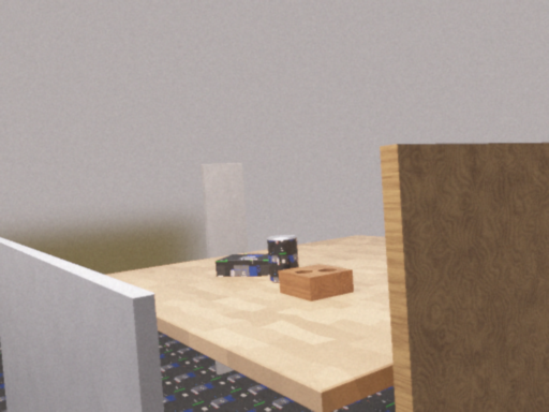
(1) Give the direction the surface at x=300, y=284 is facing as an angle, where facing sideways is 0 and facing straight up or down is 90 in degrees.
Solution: 0
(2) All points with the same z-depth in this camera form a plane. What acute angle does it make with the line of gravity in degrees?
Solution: 2
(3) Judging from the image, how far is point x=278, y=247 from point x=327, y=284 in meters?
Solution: 0.21
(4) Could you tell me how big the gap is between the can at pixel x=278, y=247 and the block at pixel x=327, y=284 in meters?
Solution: 0.07
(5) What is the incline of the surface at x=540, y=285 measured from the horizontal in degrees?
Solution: 90
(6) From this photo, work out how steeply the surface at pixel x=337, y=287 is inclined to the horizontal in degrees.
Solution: 90
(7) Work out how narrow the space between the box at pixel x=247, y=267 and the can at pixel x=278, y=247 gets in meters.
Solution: 0.03
